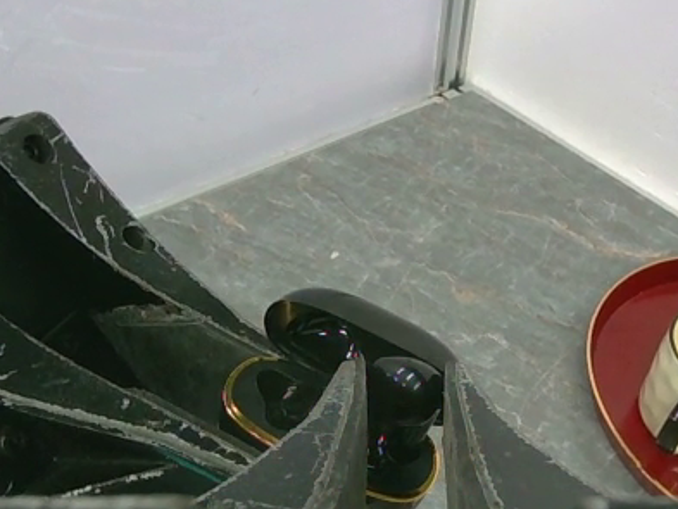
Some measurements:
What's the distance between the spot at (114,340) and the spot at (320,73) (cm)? 64.8cm
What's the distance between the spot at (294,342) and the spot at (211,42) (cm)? 59.2cm
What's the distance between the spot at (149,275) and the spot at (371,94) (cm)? 72.2cm
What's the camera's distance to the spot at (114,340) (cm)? 19.9cm
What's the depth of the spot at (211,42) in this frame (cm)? 70.0cm
